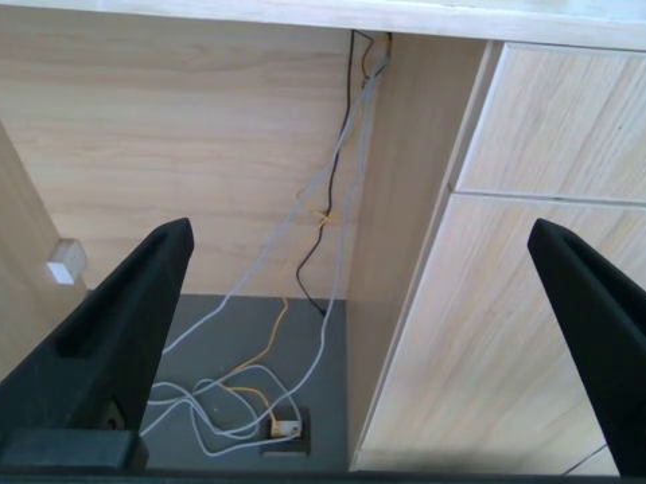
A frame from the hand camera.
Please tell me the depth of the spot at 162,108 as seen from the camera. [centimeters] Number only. 91.8
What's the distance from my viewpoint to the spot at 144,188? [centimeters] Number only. 106.0
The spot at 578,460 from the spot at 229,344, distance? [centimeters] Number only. 83.1
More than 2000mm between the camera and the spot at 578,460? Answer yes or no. no
